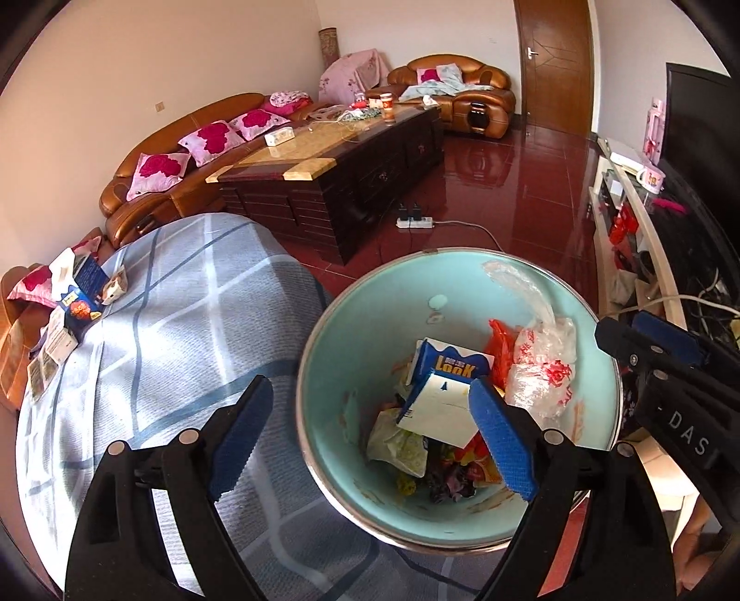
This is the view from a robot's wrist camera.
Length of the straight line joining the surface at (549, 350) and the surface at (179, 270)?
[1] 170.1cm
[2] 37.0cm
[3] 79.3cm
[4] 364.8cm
2
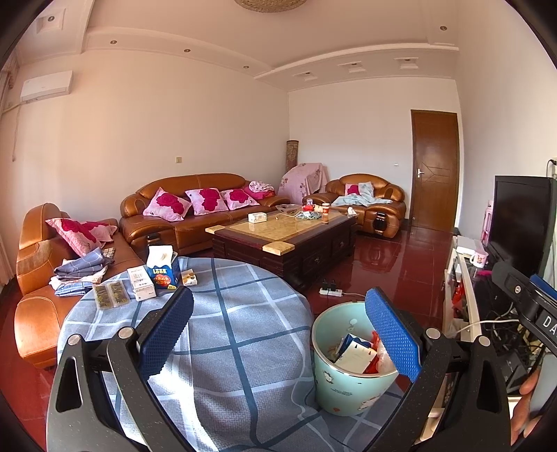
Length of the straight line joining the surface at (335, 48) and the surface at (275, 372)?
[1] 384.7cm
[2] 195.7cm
1
